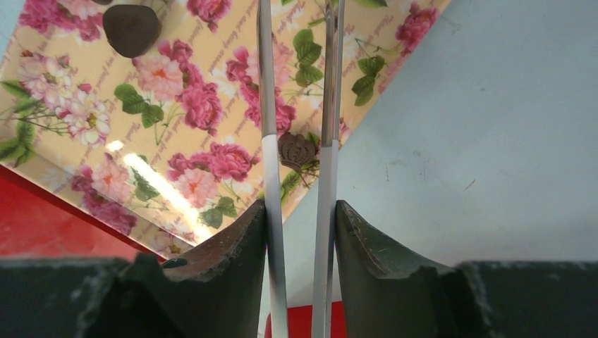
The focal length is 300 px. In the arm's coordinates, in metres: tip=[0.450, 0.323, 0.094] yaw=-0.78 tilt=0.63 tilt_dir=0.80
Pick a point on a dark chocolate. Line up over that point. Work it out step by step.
Dark chocolate: pixel (131, 21)
Spot straight below the gripper: (301, 167)
Gap right in the image: about -0.101 m
Gap up in the image: about 0.097 m
Image right, in the arm's axes = (cos(yaw), sin(yaw)) = (cos(-0.78), sin(-0.78)) = (0.711, -0.703)
Image up, in the arm's axes = (-sin(yaw), cos(yaw)) = (0.703, 0.711)
Move = gap right * image right + gap up * image up = -0.101 * (0.711, -0.703) + 0.097 * (0.703, 0.711) = (-0.004, 0.140) m
New position = tip + move = (0.450, 0.323) + (-0.004, 0.140) = (0.446, 0.463) m
Distance to move = sqrt((-0.004)^2 + 0.140^2) = 0.140 m
Lined up already (within 0.02 m)? 0.140 >= 0.02, so no
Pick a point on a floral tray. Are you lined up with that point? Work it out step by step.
Floral tray: pixel (130, 133)
Spot straight below the gripper: (301, 167)
Gap right in the image: about -0.125 m
Gap up in the image: about 0.027 m
Image right, in the arm's axes = (cos(yaw), sin(yaw)) = (cos(-0.78), sin(-0.78)) = (0.711, -0.703)
Image up, in the arm's axes = (-sin(yaw), cos(yaw)) = (0.703, 0.711)
Move = gap right * image right + gap up * image up = -0.125 * (0.711, -0.703) + 0.027 * (0.703, 0.711) = (-0.070, 0.107) m
New position = tip + move = (0.450, 0.323) + (-0.070, 0.107) = (0.380, 0.430) m
Distance to move = sqrt((-0.070)^2 + 0.107^2) = 0.128 m
Lined up (within 0.02 m)? 0.128 >= 0.02, so no
